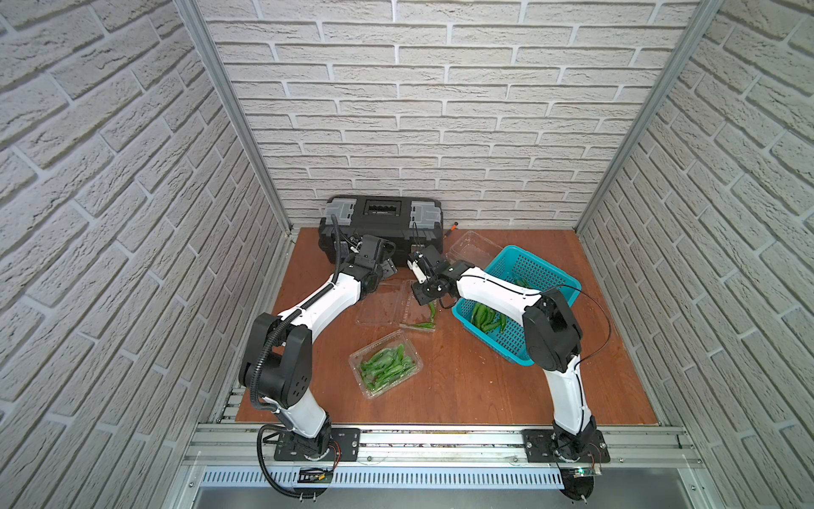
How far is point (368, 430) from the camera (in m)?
0.79
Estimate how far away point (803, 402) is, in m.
0.54
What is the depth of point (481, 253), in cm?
116.5
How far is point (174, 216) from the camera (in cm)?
69.0
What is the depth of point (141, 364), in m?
0.61
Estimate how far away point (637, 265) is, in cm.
94.7
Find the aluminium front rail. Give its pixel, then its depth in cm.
(385, 446), 76.6 cm
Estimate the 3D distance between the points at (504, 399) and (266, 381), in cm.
62.2
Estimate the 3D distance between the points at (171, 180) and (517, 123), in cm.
92.5
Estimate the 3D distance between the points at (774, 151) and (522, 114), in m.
0.55
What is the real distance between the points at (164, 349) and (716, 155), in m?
1.30
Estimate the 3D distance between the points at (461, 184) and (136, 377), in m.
1.02
